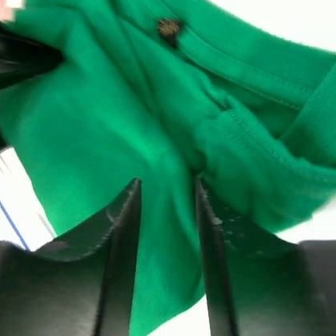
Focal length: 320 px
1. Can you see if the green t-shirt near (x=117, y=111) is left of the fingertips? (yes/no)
yes
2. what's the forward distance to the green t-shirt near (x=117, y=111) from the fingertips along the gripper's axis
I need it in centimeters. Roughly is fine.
5
